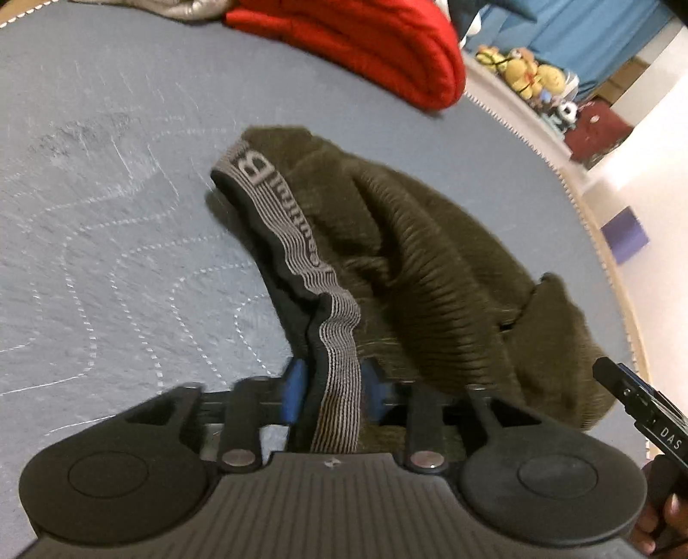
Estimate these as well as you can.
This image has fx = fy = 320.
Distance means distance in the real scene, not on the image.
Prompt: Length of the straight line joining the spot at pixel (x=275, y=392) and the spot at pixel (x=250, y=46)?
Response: about 44.9 cm

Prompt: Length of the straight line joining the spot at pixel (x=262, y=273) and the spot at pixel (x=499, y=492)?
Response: about 18.8 cm

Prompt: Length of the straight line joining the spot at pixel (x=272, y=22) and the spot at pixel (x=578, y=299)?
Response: about 60.9 cm

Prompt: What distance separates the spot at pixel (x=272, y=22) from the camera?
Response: about 34.3 cm

